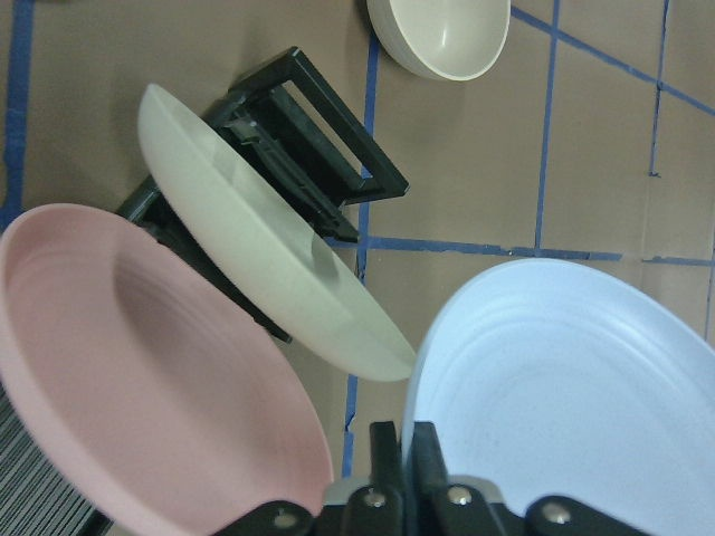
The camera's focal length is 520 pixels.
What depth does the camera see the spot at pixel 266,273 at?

19.8 cm.

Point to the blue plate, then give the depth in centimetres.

560,392, 20.6 cm

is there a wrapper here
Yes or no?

No.

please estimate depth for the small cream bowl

45.0 cm.

